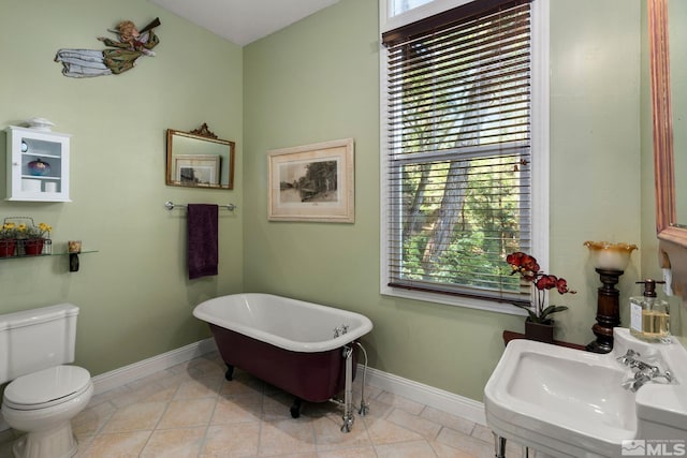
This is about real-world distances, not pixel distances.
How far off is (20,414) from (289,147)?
7.73 ft

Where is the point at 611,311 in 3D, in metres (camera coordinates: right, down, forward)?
(1.25, 0.39, 1.53)

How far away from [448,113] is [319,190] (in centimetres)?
115

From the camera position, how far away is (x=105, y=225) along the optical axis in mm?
2408

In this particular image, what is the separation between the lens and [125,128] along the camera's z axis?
2488mm

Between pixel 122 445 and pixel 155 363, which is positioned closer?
pixel 122 445

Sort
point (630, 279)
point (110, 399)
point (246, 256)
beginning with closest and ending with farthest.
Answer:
point (630, 279)
point (110, 399)
point (246, 256)

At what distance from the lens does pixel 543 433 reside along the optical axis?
869 mm

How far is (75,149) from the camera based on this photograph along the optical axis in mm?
2238

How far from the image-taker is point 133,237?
8.43 ft

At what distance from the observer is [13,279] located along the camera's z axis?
2.01 m

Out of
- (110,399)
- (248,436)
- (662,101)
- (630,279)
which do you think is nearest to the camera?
(662,101)

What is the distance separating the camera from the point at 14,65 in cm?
199

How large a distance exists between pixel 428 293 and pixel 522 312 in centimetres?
55

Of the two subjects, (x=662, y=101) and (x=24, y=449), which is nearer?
(x=662, y=101)

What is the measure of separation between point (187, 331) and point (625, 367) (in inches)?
119

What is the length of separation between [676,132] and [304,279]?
242 cm

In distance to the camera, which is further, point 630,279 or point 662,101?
point 630,279

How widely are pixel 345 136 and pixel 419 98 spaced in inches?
24.9

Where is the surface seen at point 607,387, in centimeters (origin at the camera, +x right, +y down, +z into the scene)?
(96, 58, 120)

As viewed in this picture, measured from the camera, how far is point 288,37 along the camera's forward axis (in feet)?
9.61

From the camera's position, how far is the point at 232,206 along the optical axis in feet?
10.5

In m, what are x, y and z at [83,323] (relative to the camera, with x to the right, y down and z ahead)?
(-1.83, 0.66, 2.31)
